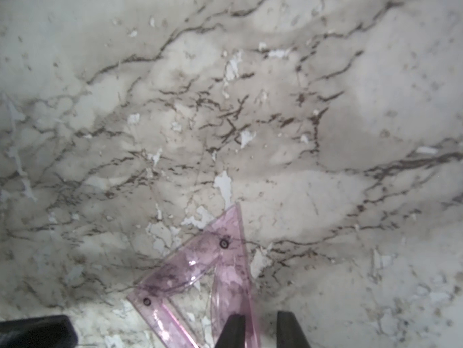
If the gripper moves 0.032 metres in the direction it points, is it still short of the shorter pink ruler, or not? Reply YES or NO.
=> NO
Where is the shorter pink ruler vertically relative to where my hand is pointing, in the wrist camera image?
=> up by 0.026 metres
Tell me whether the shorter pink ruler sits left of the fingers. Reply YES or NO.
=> YES
